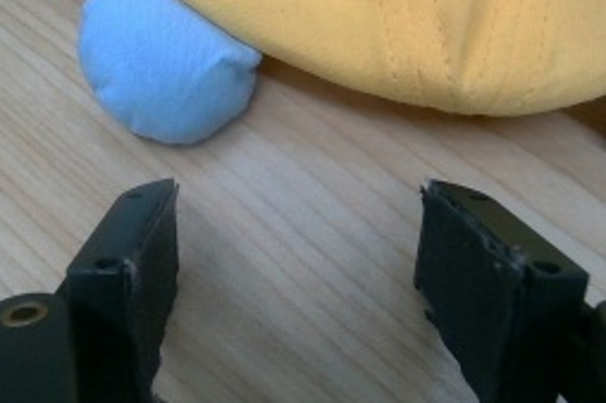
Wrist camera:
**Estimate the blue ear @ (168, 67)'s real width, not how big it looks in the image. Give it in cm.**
It's about 4 centimetres across.

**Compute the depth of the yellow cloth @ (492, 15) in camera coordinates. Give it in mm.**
Its depth is about 106 millimetres.

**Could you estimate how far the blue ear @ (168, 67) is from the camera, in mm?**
I'd estimate 113 millimetres.

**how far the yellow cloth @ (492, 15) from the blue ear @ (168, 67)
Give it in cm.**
My estimate is 7 centimetres.

